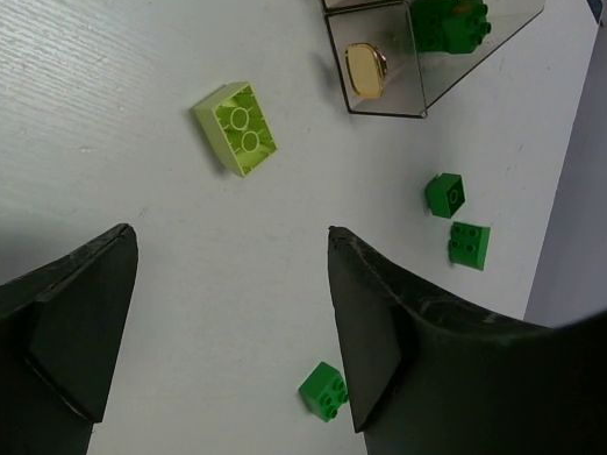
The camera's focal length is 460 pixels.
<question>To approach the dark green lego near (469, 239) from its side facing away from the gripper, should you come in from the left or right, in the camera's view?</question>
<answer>right</answer>
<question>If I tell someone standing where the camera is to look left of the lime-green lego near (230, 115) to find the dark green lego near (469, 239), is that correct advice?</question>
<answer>no</answer>
